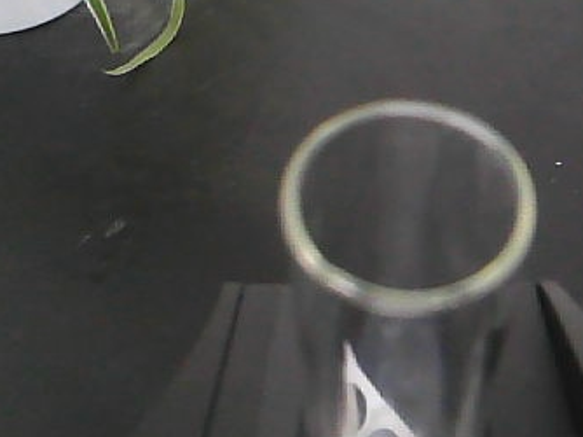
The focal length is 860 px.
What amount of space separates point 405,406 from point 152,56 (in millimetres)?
600

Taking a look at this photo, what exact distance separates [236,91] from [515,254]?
0.549m

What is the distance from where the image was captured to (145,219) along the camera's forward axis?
556 mm

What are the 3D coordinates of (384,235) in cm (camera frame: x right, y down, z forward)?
(1.1, 0.2, 10.5)

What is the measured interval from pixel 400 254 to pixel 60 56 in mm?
616

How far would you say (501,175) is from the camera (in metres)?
0.094

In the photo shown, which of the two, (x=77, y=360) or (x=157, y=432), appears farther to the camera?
(x=77, y=360)

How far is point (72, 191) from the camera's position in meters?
0.581

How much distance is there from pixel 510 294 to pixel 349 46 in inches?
21.59

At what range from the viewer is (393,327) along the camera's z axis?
8.2cm

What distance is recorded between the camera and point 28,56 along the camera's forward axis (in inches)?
26.86

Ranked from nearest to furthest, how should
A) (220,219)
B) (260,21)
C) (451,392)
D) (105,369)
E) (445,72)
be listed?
(451,392) → (105,369) → (220,219) → (445,72) → (260,21)

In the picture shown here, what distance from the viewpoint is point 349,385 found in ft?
0.300

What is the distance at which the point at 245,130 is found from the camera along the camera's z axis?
1.956ft

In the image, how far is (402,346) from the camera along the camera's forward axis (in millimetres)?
84

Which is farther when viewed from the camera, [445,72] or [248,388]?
[445,72]

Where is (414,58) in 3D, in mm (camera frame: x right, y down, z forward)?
(90, -116, 621)

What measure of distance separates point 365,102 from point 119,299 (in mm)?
208

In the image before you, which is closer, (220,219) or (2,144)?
(220,219)

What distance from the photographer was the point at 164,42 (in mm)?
667

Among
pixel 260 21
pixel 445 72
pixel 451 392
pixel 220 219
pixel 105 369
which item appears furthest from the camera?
pixel 260 21

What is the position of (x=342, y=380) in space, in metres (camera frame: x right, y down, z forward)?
(0.005, 0.016, 0.091)
